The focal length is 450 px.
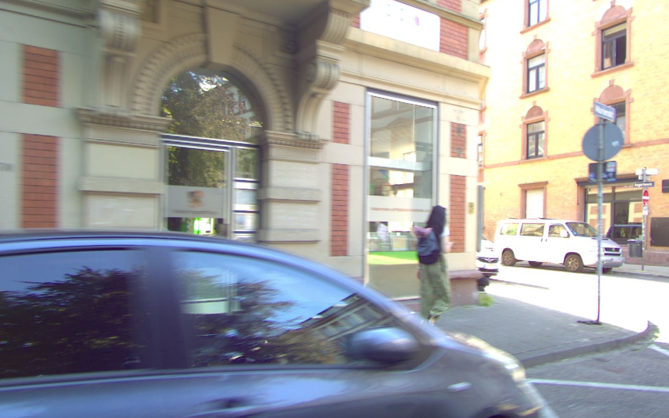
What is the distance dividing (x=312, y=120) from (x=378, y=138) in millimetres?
4584

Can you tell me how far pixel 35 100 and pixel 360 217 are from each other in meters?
4.55

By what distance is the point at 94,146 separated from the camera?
4893 millimetres

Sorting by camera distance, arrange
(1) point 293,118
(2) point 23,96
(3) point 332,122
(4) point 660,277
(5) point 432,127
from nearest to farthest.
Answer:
(2) point 23,96 → (1) point 293,118 → (3) point 332,122 → (5) point 432,127 → (4) point 660,277

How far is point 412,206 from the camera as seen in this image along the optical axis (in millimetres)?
8179

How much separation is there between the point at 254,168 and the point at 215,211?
81cm

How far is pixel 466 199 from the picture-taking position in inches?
333

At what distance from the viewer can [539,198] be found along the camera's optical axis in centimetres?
2311

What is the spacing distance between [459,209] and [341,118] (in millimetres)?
2966

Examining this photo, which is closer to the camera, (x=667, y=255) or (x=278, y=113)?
(x=278, y=113)

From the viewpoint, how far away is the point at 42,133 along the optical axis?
15.4 feet

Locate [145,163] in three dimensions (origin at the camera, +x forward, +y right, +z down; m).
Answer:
(5.23, -2.27, -0.52)

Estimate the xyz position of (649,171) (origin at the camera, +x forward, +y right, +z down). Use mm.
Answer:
(18348, 12432, -1428)

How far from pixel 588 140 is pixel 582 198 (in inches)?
615

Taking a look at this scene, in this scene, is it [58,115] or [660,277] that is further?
[660,277]

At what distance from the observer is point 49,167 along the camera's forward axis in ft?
15.5

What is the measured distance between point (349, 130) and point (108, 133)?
11.3 feet

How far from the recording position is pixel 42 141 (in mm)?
4707

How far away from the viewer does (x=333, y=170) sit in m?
6.80

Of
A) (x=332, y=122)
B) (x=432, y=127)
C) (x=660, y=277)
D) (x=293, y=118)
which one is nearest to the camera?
(x=293, y=118)

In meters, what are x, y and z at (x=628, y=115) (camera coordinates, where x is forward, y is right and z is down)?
(19.11, 12.06, -3.69)

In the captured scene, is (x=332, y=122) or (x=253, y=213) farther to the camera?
(x=332, y=122)

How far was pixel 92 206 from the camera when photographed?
4892mm
